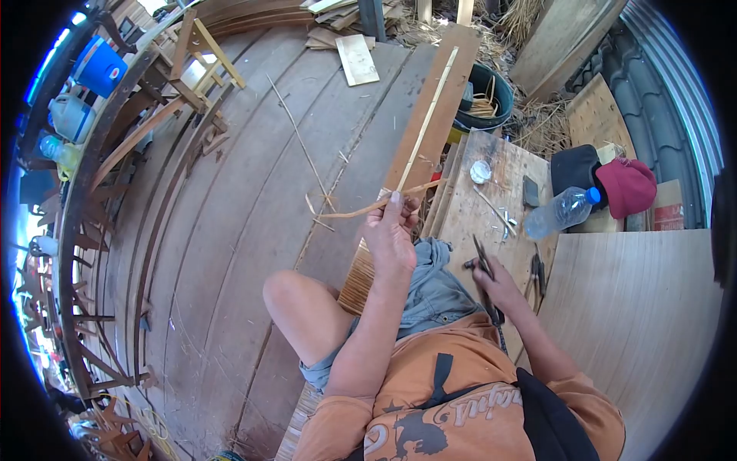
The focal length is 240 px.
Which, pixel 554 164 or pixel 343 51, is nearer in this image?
pixel 554 164

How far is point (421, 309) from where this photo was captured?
40.2cm

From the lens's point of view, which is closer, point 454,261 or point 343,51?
point 454,261

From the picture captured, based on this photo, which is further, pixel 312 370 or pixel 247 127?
pixel 247 127

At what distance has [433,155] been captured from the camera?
0.40 metres

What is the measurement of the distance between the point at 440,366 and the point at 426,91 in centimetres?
46.4

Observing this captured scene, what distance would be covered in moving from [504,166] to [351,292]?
55.4 cm

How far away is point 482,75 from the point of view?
0.70 meters

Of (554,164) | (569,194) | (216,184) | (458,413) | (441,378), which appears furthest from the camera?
(216,184)

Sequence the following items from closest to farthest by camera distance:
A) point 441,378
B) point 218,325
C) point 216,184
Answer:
1. point 441,378
2. point 218,325
3. point 216,184

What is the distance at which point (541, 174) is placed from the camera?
0.58 metres

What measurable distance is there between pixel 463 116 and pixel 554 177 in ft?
1.18

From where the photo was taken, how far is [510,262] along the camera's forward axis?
0.55 meters

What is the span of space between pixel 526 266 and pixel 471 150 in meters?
0.37

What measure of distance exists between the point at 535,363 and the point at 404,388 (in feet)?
0.79

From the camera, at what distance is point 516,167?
0.60 meters

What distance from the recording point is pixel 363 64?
1.06m

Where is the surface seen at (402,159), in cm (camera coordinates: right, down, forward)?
(5.9, -12.3, 41.4)

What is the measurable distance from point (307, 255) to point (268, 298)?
20.99 inches

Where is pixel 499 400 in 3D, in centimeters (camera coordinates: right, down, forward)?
(15.1, 20.1, 18.6)

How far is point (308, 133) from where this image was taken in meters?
1.02

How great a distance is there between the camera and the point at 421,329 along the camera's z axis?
40.5 centimetres

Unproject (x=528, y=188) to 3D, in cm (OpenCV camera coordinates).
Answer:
(45.9, -11.2, 56.4)
